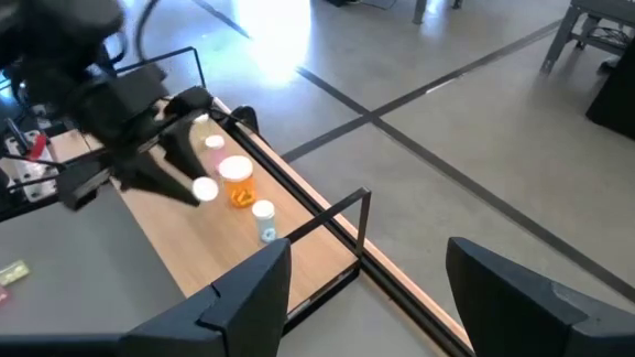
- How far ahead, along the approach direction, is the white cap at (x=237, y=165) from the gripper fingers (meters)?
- 0.382 meters forward.
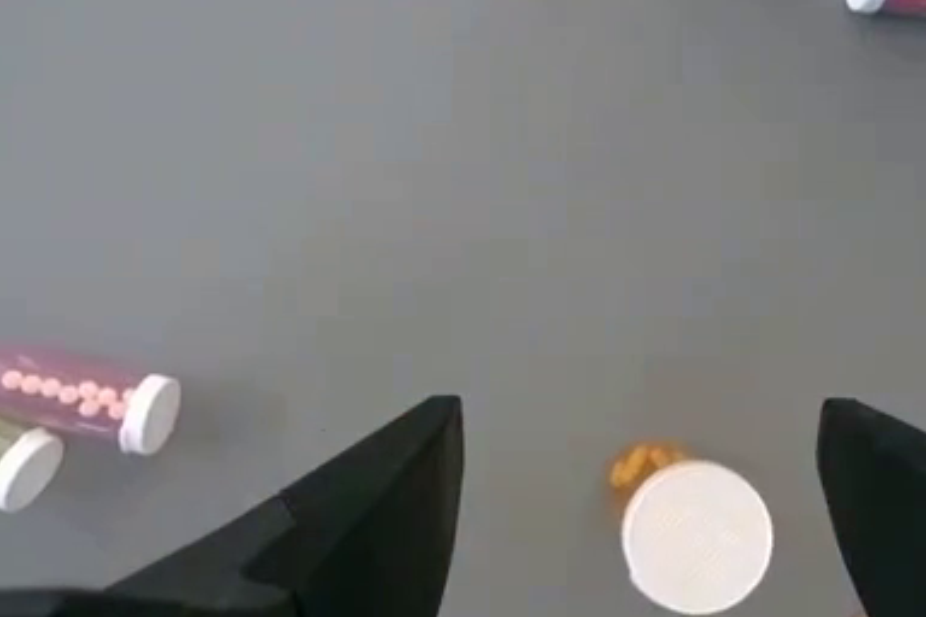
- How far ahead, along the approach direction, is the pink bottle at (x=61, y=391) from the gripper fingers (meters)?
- 0.143 meters forward.
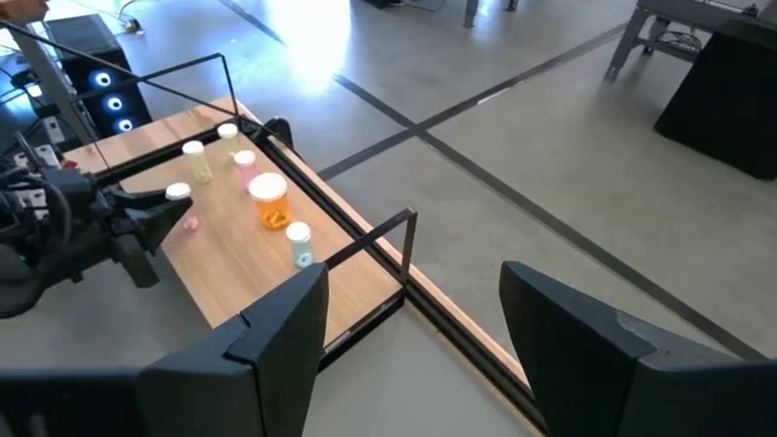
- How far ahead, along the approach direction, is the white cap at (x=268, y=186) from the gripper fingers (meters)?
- 0.375 meters forward.
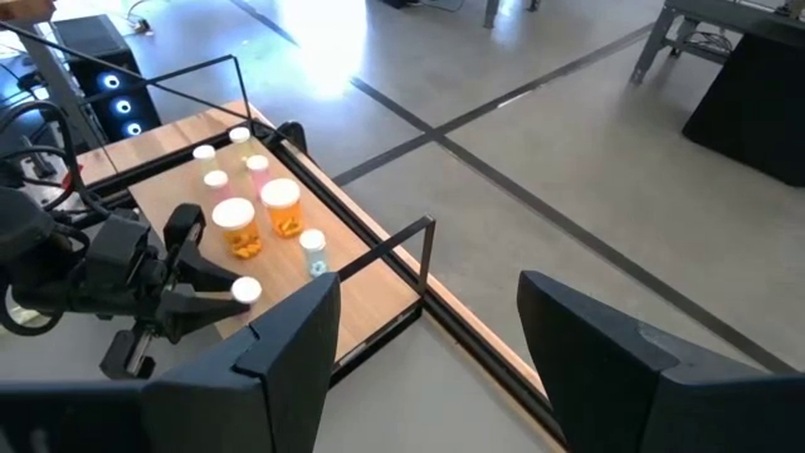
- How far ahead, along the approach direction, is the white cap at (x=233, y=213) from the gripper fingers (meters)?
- 0.340 meters forward.
